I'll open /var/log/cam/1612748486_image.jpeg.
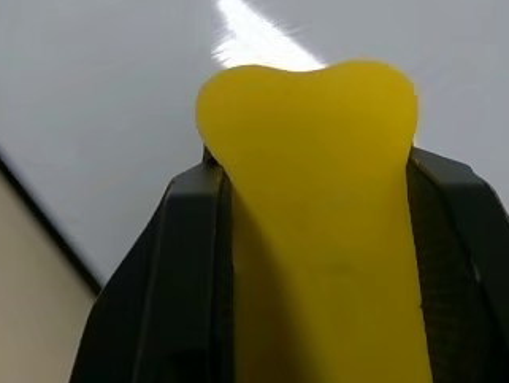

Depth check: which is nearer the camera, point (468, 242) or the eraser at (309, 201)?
point (468, 242)
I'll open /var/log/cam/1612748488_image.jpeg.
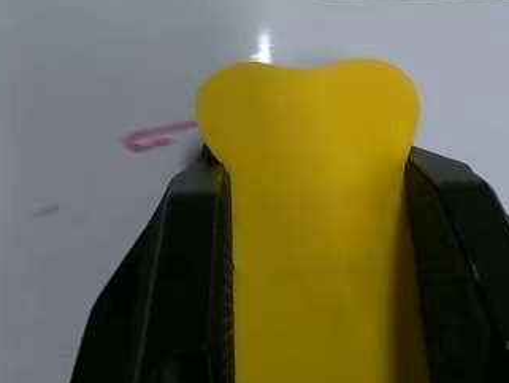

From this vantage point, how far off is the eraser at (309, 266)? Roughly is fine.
4 inches
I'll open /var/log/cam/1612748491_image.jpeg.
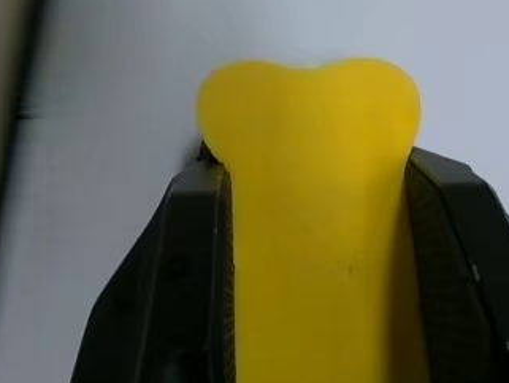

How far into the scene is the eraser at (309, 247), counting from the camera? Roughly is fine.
4 inches
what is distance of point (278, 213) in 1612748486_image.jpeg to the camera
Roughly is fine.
4 inches
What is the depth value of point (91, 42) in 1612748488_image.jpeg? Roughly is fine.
4 inches
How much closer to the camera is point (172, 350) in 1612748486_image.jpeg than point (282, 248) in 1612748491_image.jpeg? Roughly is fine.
1 inch
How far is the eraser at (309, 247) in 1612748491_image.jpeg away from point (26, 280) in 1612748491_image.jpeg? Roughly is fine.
2 inches
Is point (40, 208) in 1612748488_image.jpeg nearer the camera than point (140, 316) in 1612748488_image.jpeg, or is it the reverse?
point (140, 316) in 1612748488_image.jpeg
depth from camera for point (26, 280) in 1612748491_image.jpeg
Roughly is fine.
4 inches
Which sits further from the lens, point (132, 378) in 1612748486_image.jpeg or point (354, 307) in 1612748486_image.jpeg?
point (354, 307) in 1612748486_image.jpeg
